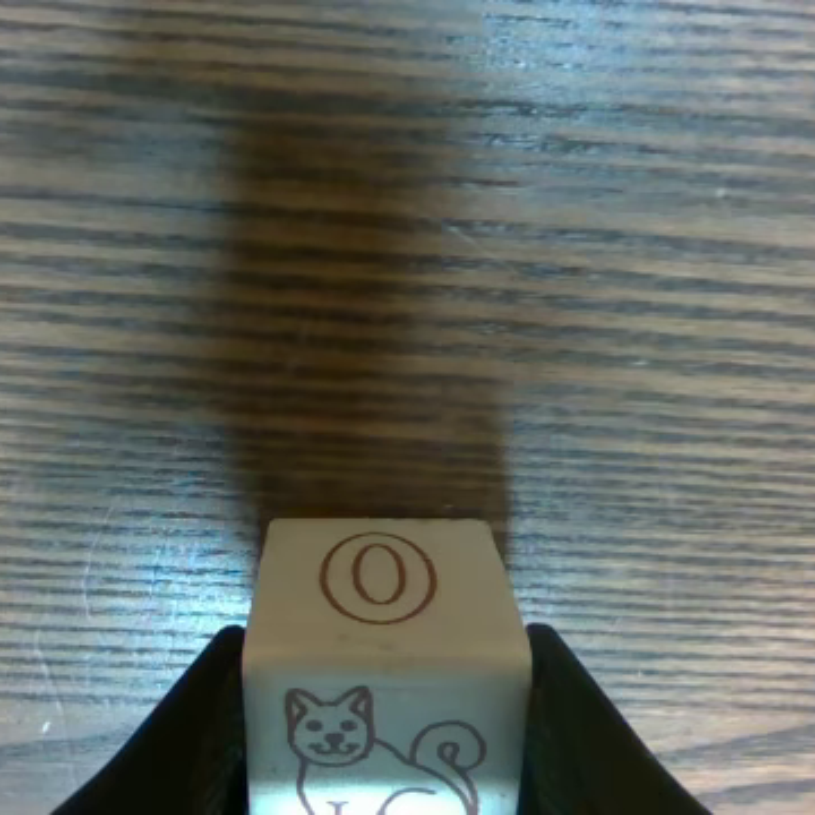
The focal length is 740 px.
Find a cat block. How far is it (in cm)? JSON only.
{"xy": [385, 646], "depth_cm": 7.8}
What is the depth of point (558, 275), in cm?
9.1
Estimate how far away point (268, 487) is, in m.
0.10
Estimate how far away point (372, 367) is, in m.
0.10
